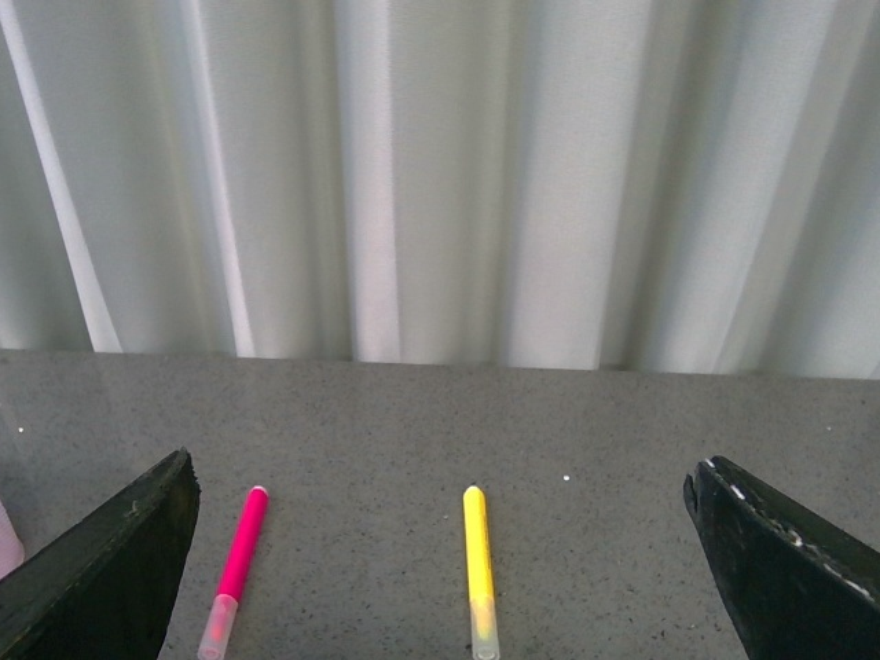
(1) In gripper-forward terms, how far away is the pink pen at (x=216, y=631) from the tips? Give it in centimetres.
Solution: ~9.3 cm.
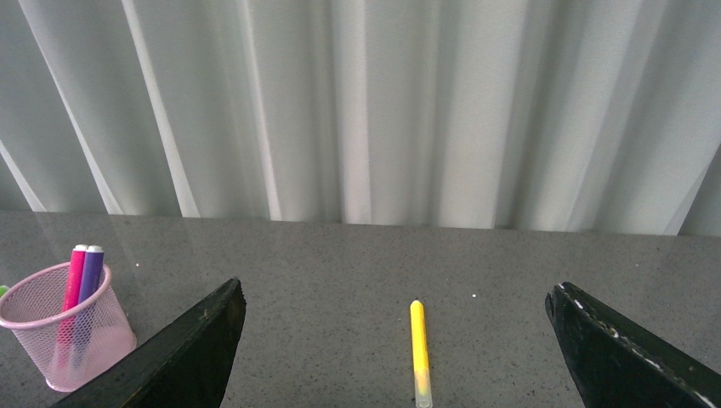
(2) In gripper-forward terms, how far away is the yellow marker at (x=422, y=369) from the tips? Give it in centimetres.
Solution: ~11.5 cm.
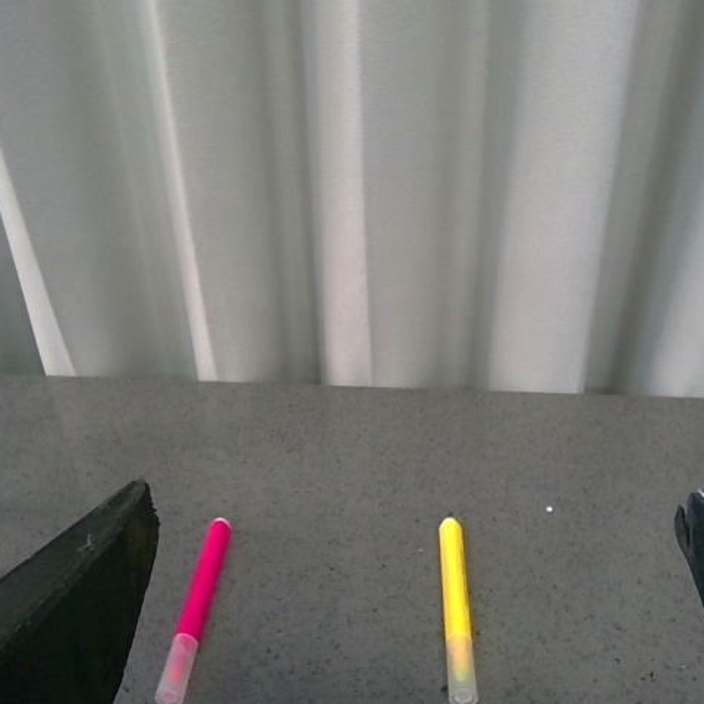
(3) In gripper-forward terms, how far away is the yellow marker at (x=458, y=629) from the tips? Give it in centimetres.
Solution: ~11.9 cm.
